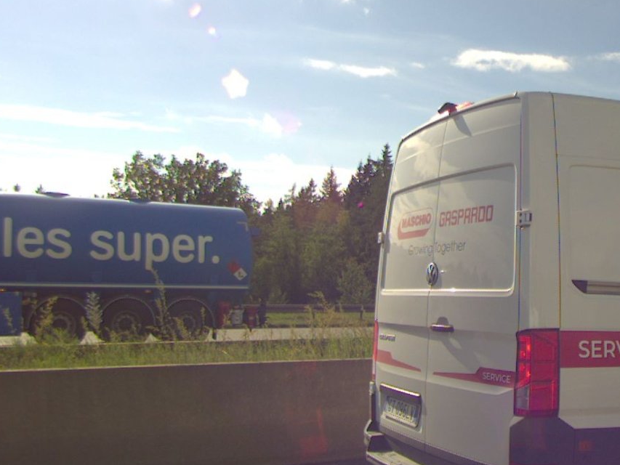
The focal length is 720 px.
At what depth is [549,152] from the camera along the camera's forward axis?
362 centimetres

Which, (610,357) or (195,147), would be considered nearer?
(610,357)

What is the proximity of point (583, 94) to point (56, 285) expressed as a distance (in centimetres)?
1468

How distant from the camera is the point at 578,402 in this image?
11.2 ft

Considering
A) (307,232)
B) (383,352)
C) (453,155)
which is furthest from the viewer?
(307,232)

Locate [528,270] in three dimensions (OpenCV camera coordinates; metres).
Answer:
(1.09, 0.18, 3.46)

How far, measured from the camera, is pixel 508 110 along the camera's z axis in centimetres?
357

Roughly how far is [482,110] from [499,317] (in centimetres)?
99

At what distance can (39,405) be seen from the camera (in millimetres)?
5665

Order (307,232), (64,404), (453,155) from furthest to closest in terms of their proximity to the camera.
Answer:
(64,404) > (307,232) > (453,155)

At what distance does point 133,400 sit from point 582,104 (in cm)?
408

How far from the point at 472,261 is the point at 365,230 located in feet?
1.84

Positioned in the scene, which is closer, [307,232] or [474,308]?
[474,308]

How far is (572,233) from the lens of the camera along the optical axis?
3.56 m

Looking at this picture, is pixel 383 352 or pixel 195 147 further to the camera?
pixel 195 147

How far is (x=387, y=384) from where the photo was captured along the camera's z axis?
125 inches

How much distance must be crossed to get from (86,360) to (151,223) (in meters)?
10.5

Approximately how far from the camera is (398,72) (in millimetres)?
3405

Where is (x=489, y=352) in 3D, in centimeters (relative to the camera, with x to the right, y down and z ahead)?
(85, 55, 331)

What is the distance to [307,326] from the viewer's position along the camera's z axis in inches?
139

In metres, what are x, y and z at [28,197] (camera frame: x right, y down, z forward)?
(-5.84, -0.67, 16.61)

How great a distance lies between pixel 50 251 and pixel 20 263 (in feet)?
1.94

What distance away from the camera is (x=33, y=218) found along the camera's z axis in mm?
16289
